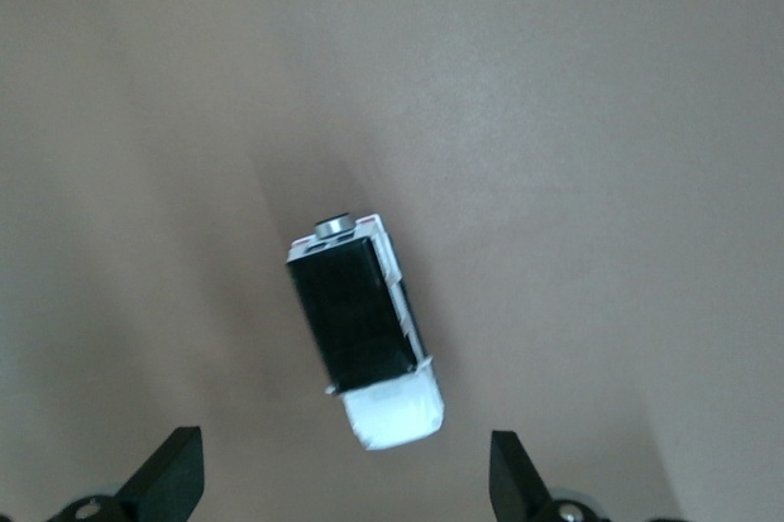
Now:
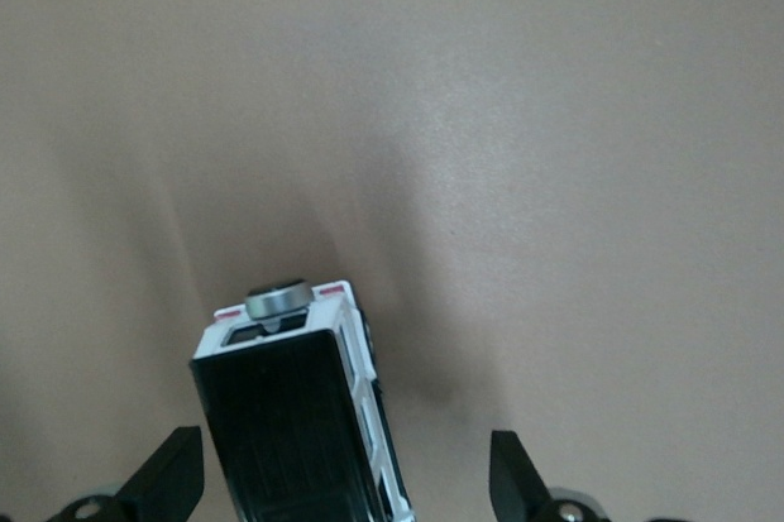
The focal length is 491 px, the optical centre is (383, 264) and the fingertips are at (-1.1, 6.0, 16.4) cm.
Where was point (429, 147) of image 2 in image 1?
[425, 121]
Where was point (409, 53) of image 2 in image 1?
[406, 58]
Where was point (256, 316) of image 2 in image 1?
[321, 237]
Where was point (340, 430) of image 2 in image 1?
[380, 299]
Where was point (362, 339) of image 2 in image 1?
[389, 250]
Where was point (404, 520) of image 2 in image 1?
[425, 362]
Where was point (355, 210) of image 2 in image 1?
[379, 168]
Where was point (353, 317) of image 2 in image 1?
[383, 237]
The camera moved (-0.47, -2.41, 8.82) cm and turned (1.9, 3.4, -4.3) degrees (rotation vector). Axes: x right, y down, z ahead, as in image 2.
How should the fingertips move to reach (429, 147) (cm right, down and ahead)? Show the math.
Same point in image 1: (425, 121)
Lens distortion: small
Corrected for the turn = (425, 121) rotated by (-1.9, -3.4, 4.3) degrees = (405, 141)
Parallax in x = 405 − 429 = -24 px
Pixels from centre = 405 − 383 = 22 px
Depth = (focal length × move right − pixels from centre × move ahead) ÷ parallax = (491 × (-0.47) − 22 × 8.82) ÷ (-24) = (-230.77 − 194.04) ÷ (-24) = -424.81 ÷ (-24) = 17.7 cm
Right of the camera = (x − centre x) × depth ÷ focal length = (429 − 383) × 17.7 ÷ 491 = 1.7 cm
Down from the camera = (y − centre y) × depth ÷ focal length = (147 − 264) × 17.7 ÷ 491 = -4.2 cm
Offset = (right, down, depth) − fingertips = (1.7, -4.2, 17.7) − (-1.1, 6.0, 16.4) = (2.8, -10.2, 1.3) cm
Would closing now pinch that exact spot? no
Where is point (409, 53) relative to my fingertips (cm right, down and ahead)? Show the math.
Same point in image 1: (406, 58)
Lens distortion: small
Corrected for the turn = (406, 58) rotated by (-1.9, -3.4, 4.3) degrees = (391, 78)
Parallax in y = 78 − 53 = 25 px
Pixels from centre = 78 − 264 = -186 px
Depth = (focal length × move down − pixels from centre × move ahead) ÷ parallax = (491 × (-2.41) − (-186) × 8.82) ÷ 25 = (-1183.31 − (-1640.52)) ÷ 25 = 457.21 ÷ 25 = 18.3 cm
Right of the camera = (x − centre x) × depth ÷ focal length = (409 − 383) × 18.3 ÷ 491 = 1.0 cm
Down from the camera = (y − centre y) × depth ÷ focal length = (53 − 264) × 18.3 ÷ 491 = -7.9 cm
Offset = (right, down, depth) − fingertips = (1.0, -7.9, 18.3) − (-1.1, 6.0, 16.4) = (2.1, -13.9, 1.9) cm
Would closing now pinch that exact spot? no
